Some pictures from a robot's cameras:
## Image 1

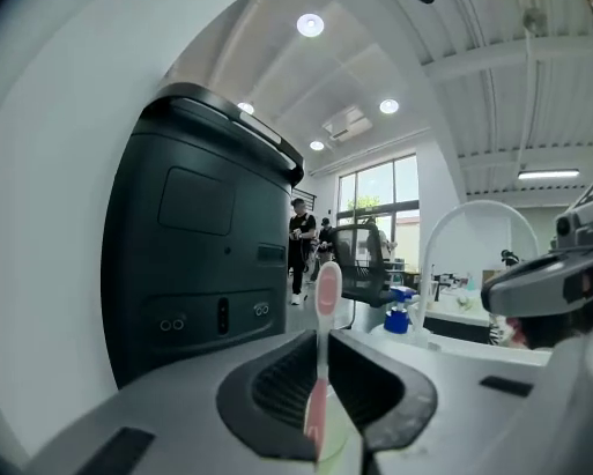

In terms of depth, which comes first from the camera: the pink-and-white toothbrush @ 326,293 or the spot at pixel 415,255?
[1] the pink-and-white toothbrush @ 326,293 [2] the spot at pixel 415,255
[1] the pink-and-white toothbrush @ 326,293

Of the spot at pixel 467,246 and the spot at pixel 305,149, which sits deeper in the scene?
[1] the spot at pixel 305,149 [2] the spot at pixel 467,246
[1] the spot at pixel 305,149

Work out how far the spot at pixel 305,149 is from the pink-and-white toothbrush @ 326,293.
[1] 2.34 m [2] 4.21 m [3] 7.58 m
[3] 7.58 m

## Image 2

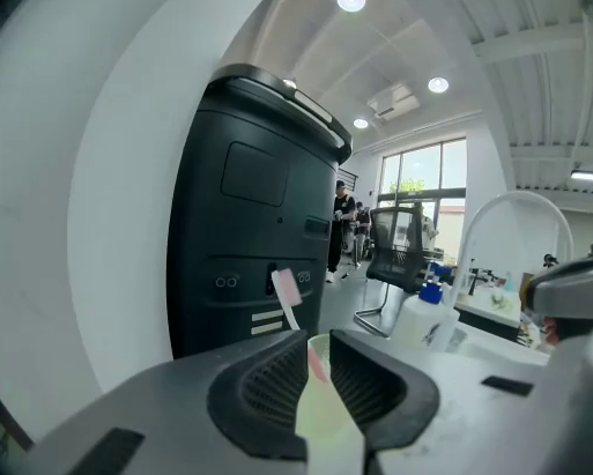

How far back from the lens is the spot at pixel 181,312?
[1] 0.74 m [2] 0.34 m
[2] 0.34 m

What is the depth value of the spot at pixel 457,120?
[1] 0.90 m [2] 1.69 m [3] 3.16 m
[3] 3.16 m

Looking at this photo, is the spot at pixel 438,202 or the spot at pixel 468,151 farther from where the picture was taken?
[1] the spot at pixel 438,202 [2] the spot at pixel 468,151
[1] the spot at pixel 438,202

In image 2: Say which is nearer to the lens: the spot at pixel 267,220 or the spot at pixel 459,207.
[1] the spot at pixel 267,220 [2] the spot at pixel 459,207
[1] the spot at pixel 267,220

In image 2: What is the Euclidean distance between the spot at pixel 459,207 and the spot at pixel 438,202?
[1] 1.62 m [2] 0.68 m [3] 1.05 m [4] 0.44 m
[2] 0.68 m

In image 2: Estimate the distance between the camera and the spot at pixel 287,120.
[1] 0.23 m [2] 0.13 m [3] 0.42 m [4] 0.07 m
[3] 0.42 m

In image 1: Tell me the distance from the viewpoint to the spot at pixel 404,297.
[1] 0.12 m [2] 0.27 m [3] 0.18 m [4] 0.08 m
[3] 0.18 m

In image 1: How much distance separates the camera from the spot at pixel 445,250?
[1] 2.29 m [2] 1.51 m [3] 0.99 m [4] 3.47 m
[4] 3.47 m

